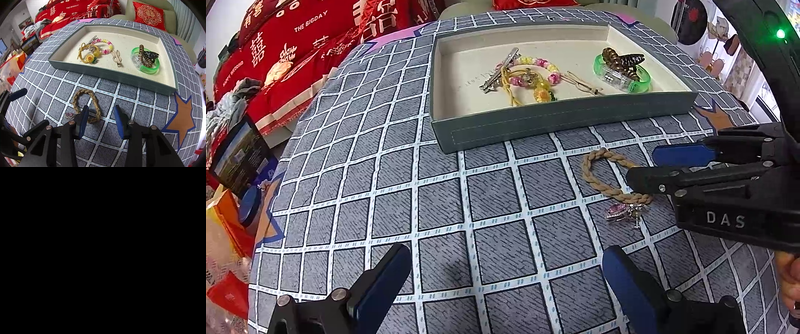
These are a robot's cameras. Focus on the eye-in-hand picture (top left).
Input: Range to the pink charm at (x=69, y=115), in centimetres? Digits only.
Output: 12.6
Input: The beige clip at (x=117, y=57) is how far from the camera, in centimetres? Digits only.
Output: 16.8
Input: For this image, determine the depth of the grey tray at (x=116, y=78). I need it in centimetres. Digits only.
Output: 13.6
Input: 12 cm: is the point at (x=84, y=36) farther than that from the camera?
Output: yes
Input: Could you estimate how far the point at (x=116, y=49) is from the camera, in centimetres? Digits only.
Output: 18.7
